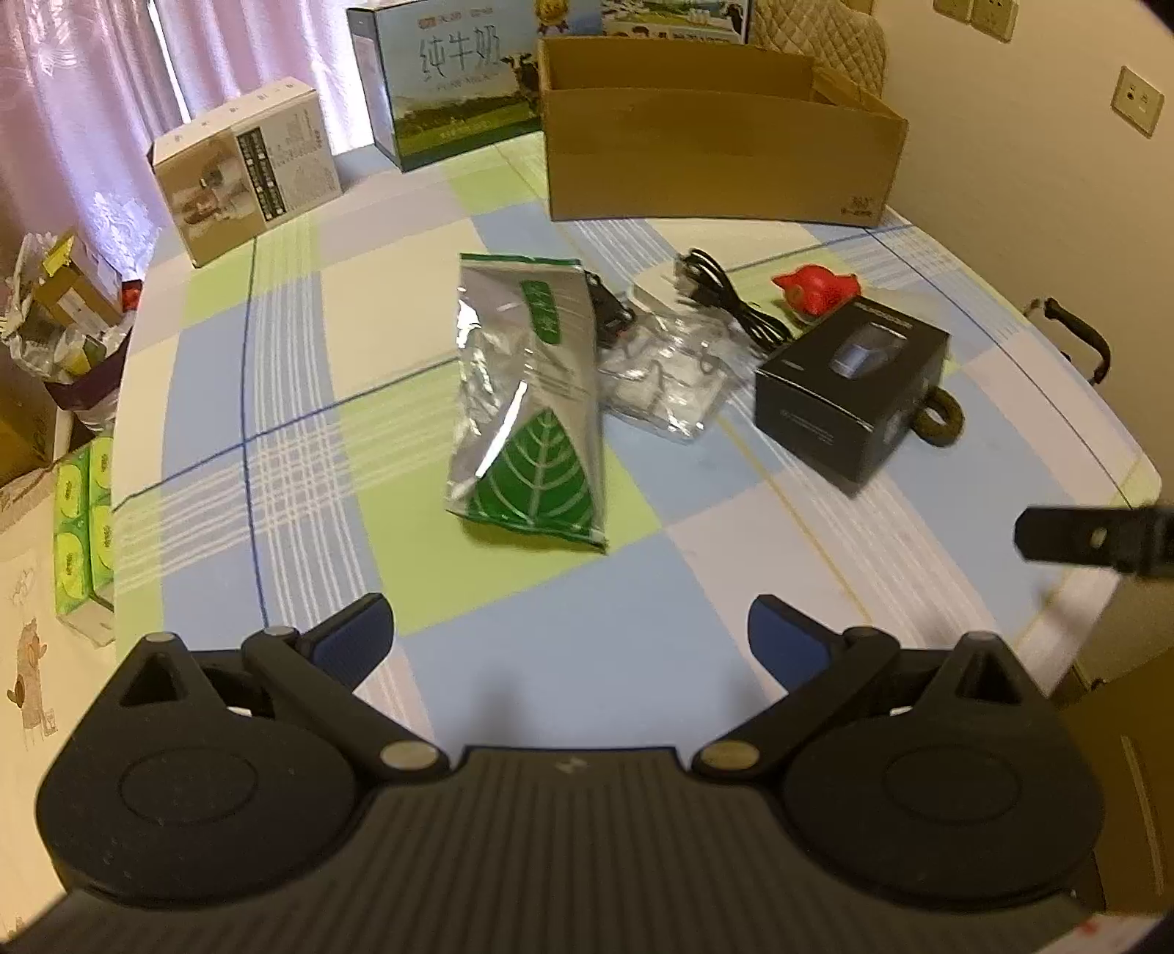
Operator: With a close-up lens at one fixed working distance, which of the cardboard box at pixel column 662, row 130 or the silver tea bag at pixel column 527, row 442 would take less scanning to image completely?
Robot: the silver tea bag
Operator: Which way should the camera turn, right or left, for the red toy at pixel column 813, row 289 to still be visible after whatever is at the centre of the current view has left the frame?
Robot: right
